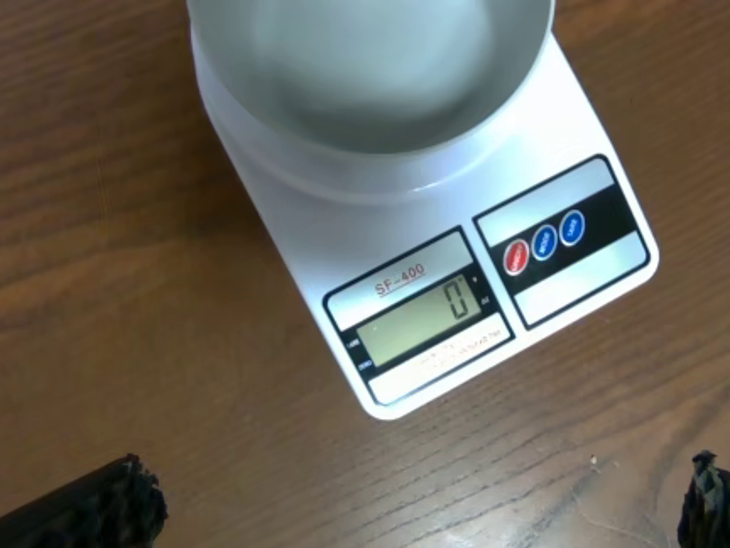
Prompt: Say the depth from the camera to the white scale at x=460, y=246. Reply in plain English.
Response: The depth is 23.8 centimetres.

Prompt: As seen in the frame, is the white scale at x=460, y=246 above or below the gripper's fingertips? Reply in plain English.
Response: In the frame, the white scale at x=460, y=246 is above the gripper's fingertips.

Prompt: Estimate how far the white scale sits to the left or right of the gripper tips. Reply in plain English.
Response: Best guess: 1.6 centimetres to the right.

